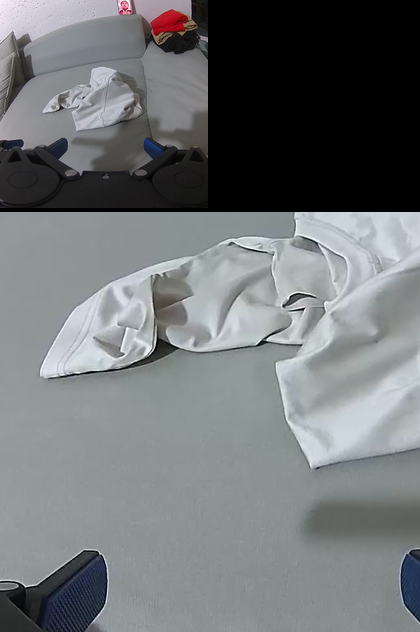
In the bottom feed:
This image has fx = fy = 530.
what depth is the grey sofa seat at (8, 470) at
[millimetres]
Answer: It's roughly 335 mm from the lens.
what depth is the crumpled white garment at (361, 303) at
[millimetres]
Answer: It's roughly 302 mm from the lens.
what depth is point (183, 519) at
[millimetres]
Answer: It's roughly 297 mm from the lens.
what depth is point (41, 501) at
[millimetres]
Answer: It's roughly 317 mm from the lens.
